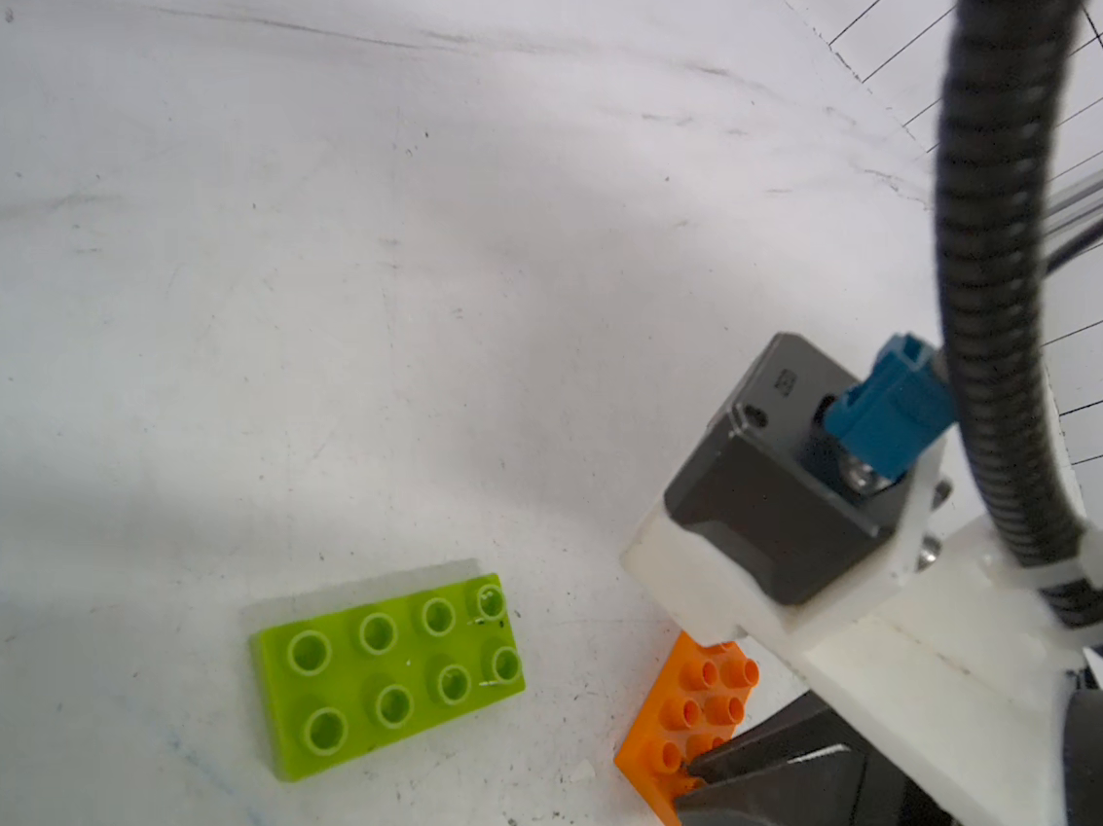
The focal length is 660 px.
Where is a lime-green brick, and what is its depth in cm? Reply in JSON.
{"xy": [389, 674], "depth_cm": 15.8}
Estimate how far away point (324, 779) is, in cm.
15.0
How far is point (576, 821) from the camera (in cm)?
19.1
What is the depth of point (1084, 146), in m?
0.644
